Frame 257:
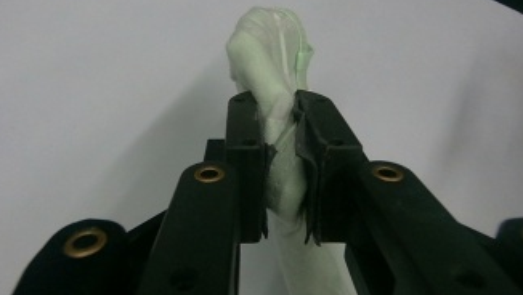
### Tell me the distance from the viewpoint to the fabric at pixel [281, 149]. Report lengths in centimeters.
9.6 cm

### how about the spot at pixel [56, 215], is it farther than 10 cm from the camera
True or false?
true

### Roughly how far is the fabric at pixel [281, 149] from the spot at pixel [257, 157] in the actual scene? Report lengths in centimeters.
1.6 cm

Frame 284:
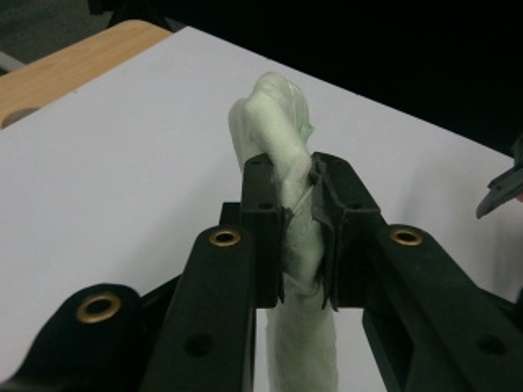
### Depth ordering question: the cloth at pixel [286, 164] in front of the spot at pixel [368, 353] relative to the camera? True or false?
true

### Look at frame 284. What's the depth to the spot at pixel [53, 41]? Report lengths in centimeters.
161.2 cm

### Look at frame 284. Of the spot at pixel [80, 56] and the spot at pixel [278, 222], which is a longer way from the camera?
the spot at pixel [80, 56]

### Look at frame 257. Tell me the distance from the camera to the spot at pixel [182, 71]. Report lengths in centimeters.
22.3 cm

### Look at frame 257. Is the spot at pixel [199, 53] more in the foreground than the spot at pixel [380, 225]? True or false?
false

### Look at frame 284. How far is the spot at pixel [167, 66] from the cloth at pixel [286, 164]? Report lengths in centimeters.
37.2 cm

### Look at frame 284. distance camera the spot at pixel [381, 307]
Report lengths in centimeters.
7.6 cm

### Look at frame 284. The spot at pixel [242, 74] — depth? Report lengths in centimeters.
43.3 cm

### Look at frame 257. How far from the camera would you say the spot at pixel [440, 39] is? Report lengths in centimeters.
29.1 cm

